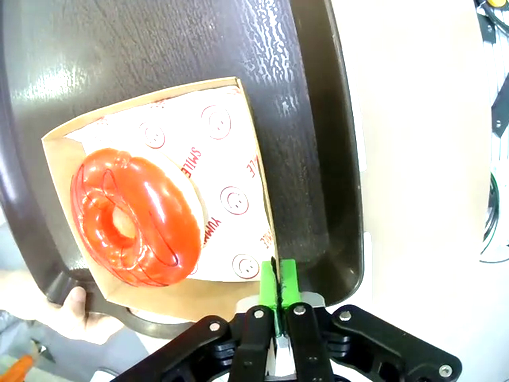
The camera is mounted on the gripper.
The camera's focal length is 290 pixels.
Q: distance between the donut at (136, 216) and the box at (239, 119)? I'd say 6.8 centimetres.
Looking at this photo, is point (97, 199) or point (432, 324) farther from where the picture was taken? Point (432, 324), it's more distant.
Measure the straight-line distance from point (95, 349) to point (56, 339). Somewhere around 60.4 centimetres.
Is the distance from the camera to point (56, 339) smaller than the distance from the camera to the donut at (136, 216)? no
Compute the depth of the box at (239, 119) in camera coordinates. About 13.4 centimetres from the camera.
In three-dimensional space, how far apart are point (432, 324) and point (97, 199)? ~65.3 centimetres
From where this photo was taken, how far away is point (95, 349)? Maybe 209.4 centimetres.
